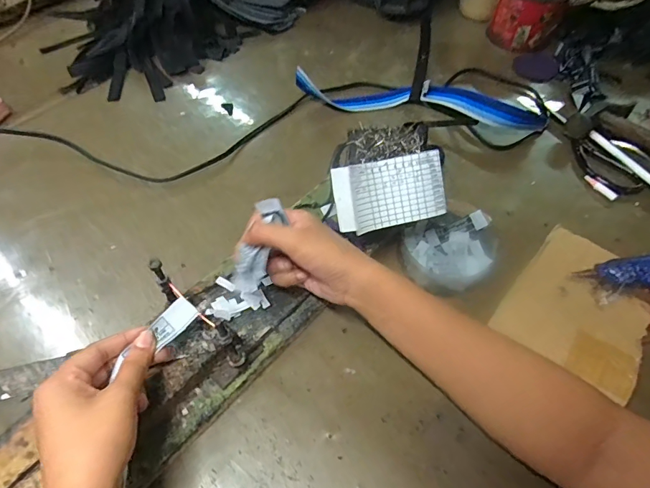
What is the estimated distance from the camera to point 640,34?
0.69 m

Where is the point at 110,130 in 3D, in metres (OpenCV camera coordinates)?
(-0.297, -0.157, 0.576)

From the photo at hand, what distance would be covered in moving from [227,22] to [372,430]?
681 mm

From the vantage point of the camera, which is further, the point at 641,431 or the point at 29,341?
the point at 29,341

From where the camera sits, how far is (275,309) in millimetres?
400

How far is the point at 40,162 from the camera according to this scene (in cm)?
53.5

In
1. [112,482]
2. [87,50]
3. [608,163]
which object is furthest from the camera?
[87,50]

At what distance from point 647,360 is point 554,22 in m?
0.55

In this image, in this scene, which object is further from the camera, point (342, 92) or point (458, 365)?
point (342, 92)

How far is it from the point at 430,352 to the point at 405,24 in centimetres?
64.2

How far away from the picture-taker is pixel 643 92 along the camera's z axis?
2.219ft

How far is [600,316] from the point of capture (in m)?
0.41

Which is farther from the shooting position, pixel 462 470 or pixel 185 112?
pixel 185 112

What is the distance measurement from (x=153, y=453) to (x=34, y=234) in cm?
29.4

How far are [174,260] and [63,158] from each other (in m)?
0.23

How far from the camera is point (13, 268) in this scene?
17.21 inches

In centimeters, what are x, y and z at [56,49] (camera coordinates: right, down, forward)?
(-47.3, -34.3, 73.3)

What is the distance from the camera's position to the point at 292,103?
61.3 cm

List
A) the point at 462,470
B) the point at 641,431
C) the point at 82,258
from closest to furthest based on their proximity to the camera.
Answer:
the point at 641,431, the point at 462,470, the point at 82,258

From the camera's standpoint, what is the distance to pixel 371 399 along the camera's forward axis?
369 mm

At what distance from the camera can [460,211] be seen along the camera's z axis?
18.40 inches

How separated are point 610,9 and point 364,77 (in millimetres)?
395

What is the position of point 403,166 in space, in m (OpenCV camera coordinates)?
(0.072, -0.071, 0.380)
